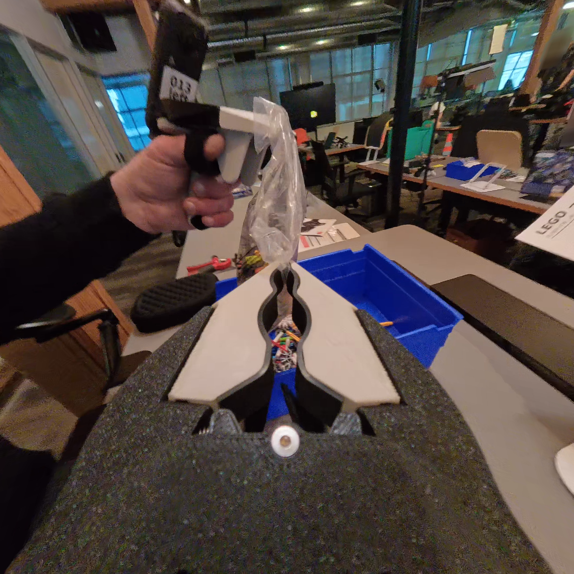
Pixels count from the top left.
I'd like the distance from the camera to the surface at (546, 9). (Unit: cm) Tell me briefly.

It's about 451 cm away.

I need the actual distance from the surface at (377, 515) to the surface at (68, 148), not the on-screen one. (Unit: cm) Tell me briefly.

roughly 450 cm

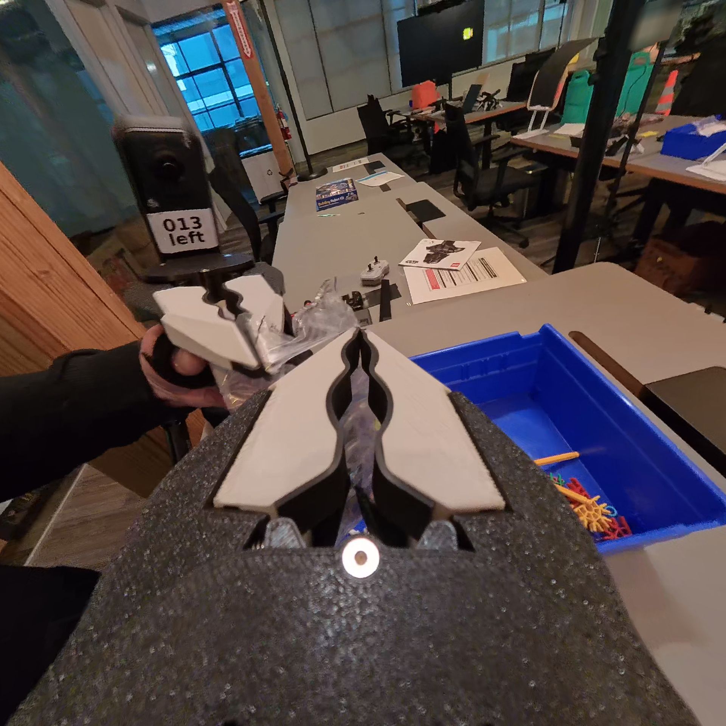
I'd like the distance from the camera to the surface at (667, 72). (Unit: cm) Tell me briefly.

It's about 352 cm away.

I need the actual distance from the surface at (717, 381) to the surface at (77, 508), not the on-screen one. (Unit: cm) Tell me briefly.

roughly 237 cm

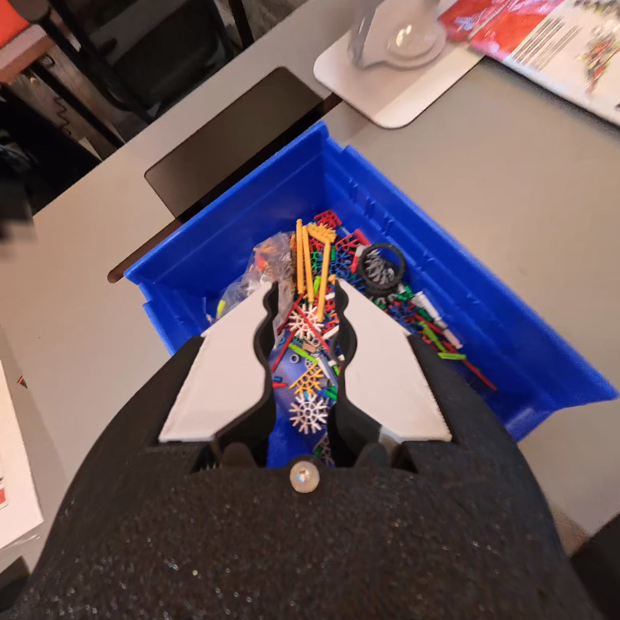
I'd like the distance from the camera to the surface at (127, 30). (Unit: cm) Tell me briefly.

It's about 86 cm away.

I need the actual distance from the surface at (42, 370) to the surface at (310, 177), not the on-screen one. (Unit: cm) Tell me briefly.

roughly 40 cm

